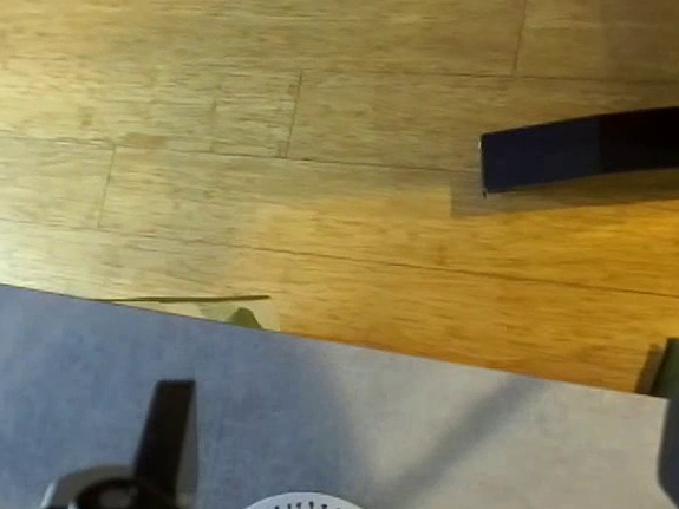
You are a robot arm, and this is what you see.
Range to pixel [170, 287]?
About 127.4 cm.
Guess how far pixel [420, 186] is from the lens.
That's 121.8 cm.
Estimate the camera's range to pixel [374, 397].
Approximately 38.2 cm.
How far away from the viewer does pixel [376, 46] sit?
About 128.5 cm from the camera.
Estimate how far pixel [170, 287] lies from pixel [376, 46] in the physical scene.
They're about 46.1 cm apart.
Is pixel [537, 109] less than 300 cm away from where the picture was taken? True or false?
True.
